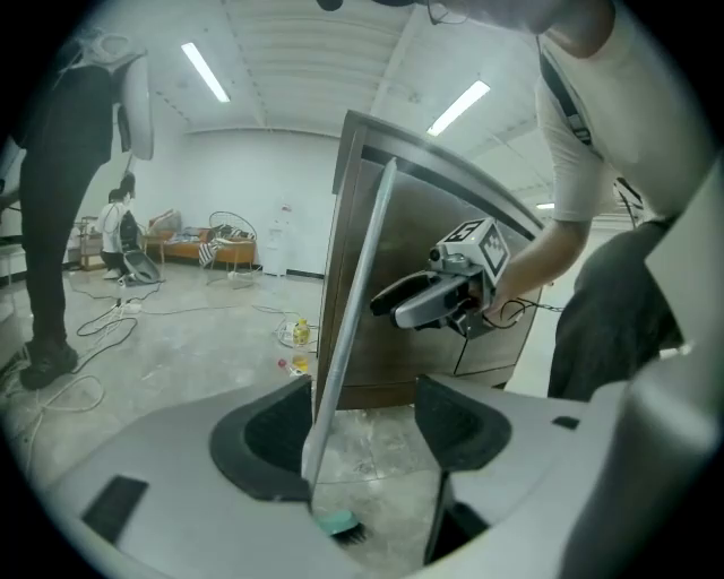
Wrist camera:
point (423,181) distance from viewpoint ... 30cm
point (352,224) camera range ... 28cm
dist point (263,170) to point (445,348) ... 380cm
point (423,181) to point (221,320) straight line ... 123cm
